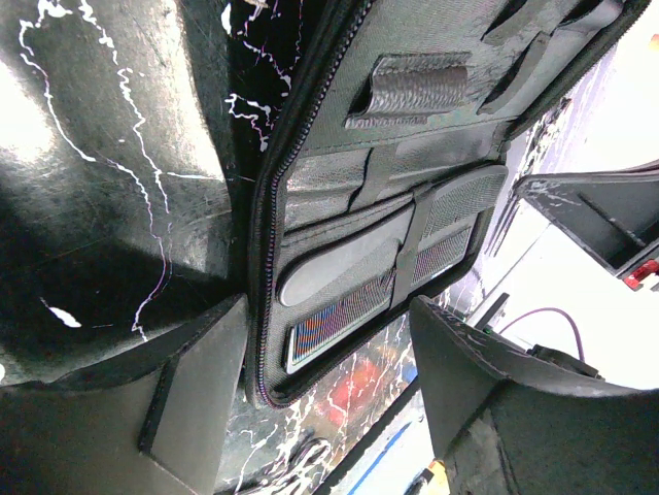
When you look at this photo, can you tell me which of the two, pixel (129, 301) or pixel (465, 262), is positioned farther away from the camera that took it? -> Pixel (465, 262)
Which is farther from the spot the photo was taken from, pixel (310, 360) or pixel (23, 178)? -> Pixel (310, 360)
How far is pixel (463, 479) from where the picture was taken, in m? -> Approximately 0.089 metres
